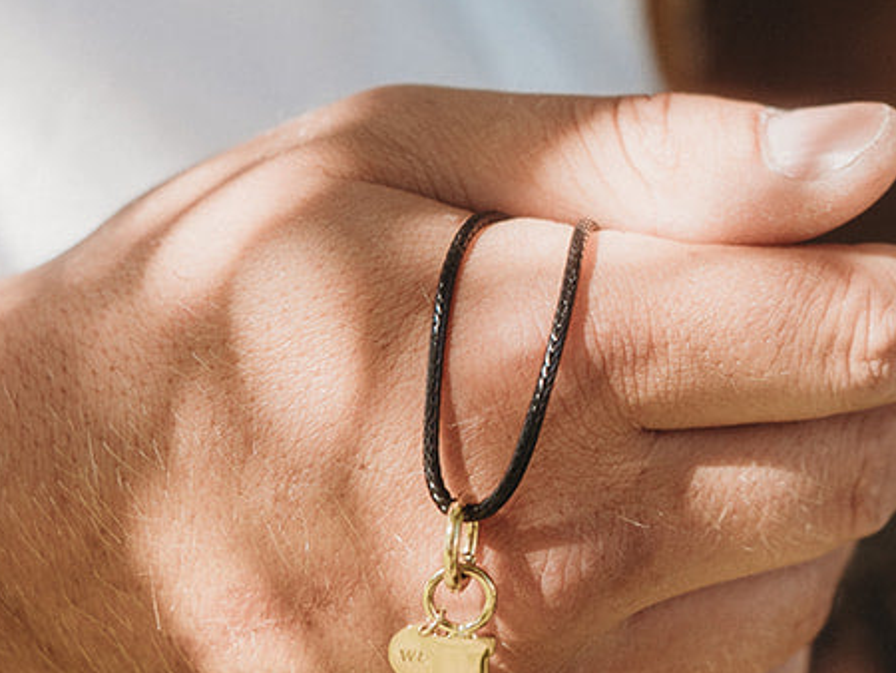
Checking: how far is the black leather cord from my camera right now in m?
=> around 0.371 m
